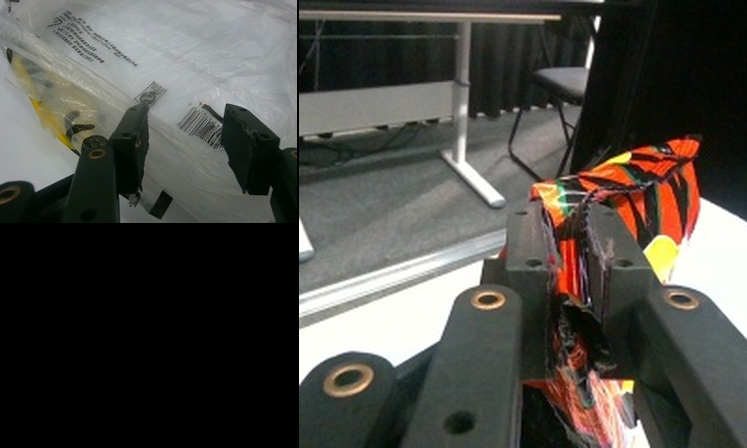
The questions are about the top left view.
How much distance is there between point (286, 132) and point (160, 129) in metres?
0.09

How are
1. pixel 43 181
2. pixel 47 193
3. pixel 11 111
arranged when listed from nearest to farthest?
pixel 47 193
pixel 43 181
pixel 11 111

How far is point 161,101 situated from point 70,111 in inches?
2.61

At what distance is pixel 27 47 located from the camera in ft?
0.49

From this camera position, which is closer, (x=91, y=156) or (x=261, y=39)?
(x=91, y=156)

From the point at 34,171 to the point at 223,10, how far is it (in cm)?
22.7

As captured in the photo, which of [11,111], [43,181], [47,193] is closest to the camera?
[47,193]

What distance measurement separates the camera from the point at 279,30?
0.19 meters

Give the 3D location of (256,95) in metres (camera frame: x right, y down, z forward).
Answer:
(0.087, -0.013, 0.156)

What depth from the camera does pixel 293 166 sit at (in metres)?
0.06

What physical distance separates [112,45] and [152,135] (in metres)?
0.11

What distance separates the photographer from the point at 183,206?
0.315ft

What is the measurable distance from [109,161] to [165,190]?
4.8 cm

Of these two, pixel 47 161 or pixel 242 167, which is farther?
pixel 47 161

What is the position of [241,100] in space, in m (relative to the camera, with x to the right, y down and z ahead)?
(0.074, -0.008, 0.153)

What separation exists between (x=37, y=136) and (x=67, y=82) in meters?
0.05

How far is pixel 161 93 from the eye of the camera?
0.537ft

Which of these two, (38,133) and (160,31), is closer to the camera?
(38,133)

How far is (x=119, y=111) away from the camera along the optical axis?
12.3 centimetres

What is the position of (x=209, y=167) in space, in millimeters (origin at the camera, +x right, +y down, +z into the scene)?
(33, 30, 105)

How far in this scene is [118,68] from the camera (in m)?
0.18

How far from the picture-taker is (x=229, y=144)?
0.297 ft

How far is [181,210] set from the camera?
9.6 cm
